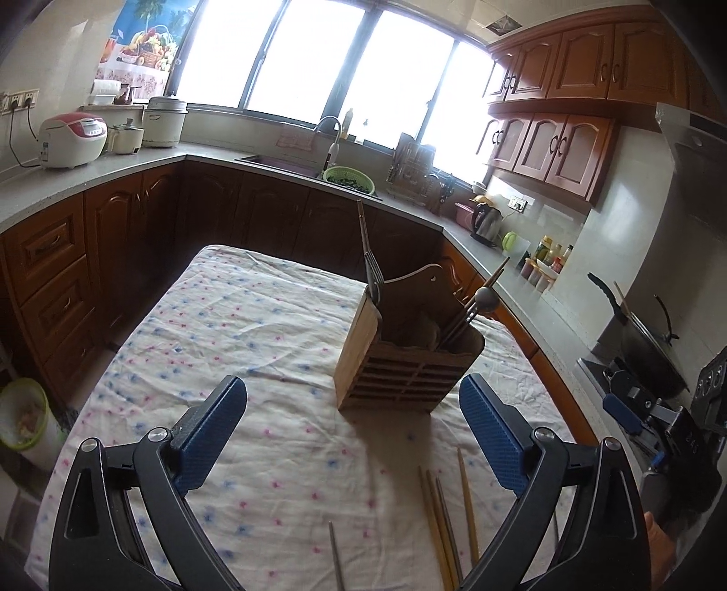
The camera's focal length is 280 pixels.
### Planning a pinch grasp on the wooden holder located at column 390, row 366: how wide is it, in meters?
0.17 m

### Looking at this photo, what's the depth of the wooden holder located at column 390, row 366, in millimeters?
294 mm

